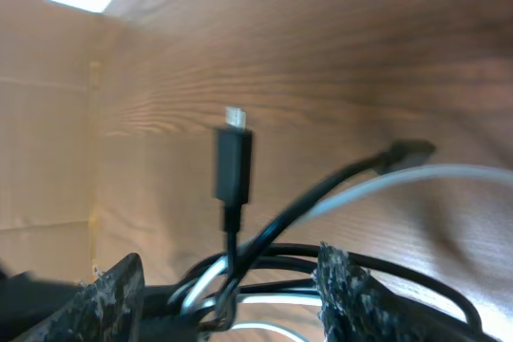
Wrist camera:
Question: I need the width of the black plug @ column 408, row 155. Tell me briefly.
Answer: The black plug @ column 408, row 155 is approximately 0.8in in width.

